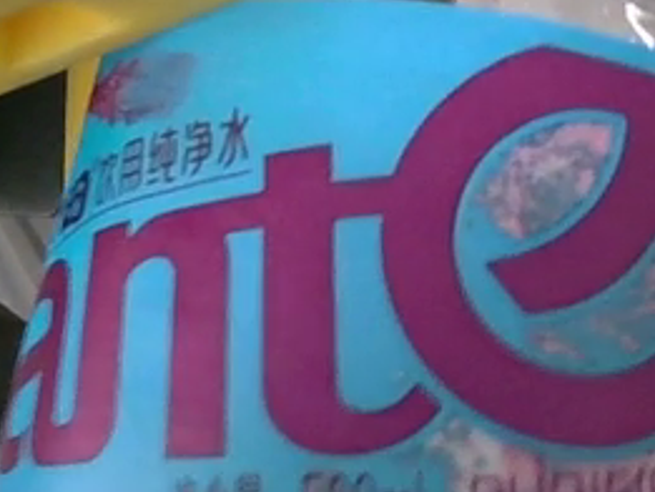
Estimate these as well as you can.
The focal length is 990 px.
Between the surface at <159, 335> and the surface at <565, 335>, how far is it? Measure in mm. Straight line: 28 mm.
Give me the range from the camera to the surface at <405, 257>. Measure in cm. Maybe 6.7 cm.
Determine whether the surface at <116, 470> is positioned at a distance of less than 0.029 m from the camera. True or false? False
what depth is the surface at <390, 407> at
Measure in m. The surface at <390, 407> sits about 0.066 m away.
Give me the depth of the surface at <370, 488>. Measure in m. It's about 0.066 m away.
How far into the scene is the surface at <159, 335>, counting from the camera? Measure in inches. Depth: 2.7 in.
